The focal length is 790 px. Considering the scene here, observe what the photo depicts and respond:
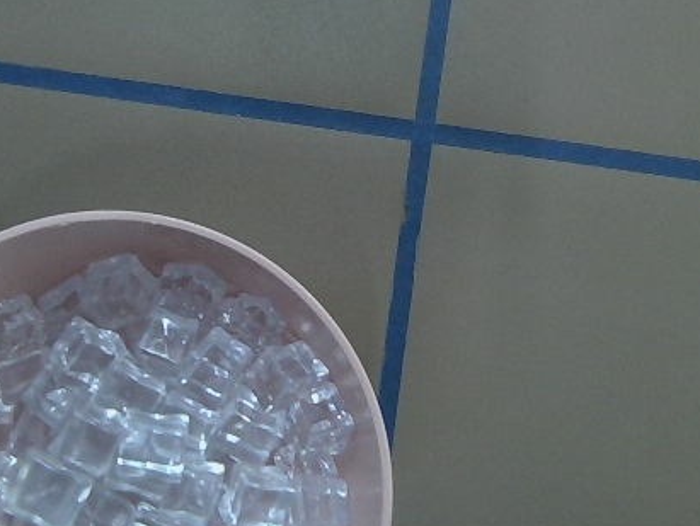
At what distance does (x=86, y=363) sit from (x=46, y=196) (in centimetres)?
9.7

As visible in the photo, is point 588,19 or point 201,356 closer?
point 201,356

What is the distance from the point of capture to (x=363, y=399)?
29.1cm

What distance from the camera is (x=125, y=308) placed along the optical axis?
0.326 m

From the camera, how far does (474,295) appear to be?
1.267 feet

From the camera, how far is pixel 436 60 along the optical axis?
0.388 m

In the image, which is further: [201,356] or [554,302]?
[554,302]

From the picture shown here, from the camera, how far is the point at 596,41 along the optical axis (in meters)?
0.393

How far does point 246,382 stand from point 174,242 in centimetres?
6.7

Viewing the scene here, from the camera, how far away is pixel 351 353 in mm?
285

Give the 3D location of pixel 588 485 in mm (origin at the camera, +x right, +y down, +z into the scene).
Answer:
(115, 108, 387)

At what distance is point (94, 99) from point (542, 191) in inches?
8.75

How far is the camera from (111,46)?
1.236ft

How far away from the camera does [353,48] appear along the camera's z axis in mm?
385

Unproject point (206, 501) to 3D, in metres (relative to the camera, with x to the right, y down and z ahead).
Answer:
(-0.059, 0.098, 0.321)

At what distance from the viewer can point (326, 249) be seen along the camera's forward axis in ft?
1.253

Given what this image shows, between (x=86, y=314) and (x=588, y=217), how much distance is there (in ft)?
0.789

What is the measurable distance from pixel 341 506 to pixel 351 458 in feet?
0.070

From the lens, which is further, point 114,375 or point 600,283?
point 600,283

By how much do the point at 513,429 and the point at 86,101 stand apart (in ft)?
0.856

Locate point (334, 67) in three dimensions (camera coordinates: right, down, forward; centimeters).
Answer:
(-0.8, -9.6, 38.4)
